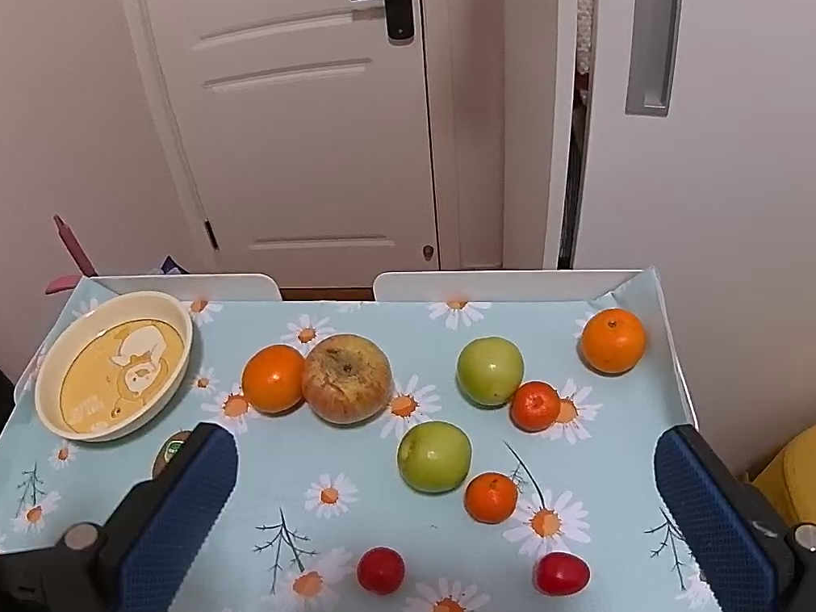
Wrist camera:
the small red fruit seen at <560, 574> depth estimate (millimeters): 267
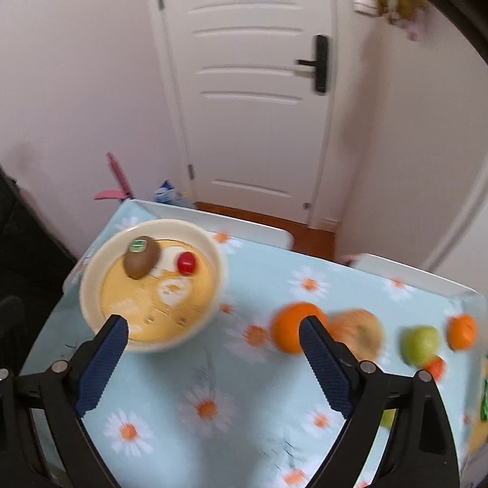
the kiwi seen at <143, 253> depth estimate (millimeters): 298
